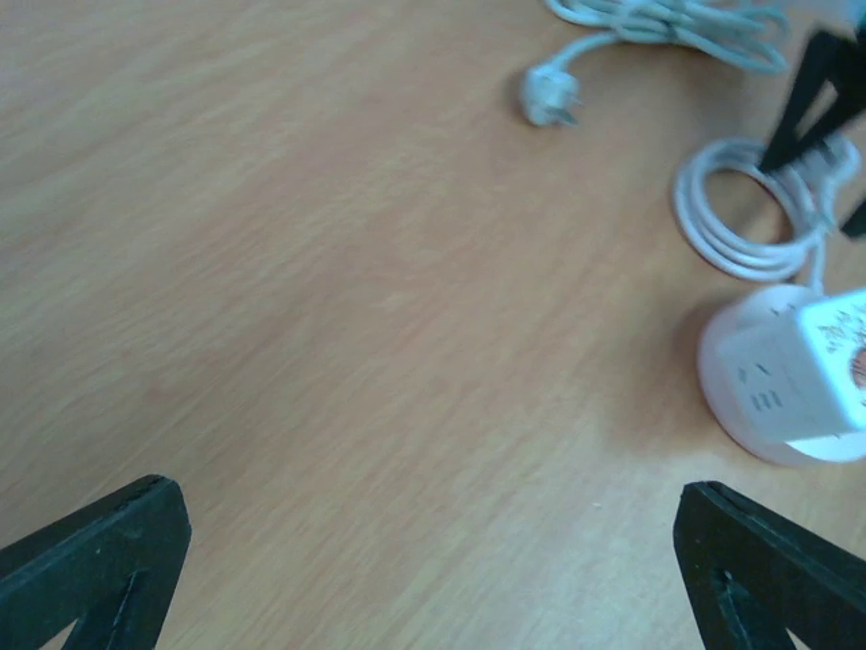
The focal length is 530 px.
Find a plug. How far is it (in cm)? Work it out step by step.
Pixel: (548, 91)
Edges: (550, 64), (550, 123)
Apparent size = 123 - 64 = 59 px
Real size ~ 3.7 cm
Depth = focal length * real size / apparent size = 530 * 3.7 / 59 = 33.2 cm
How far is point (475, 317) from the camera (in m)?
0.29
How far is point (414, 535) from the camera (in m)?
0.25
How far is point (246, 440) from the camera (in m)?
0.25
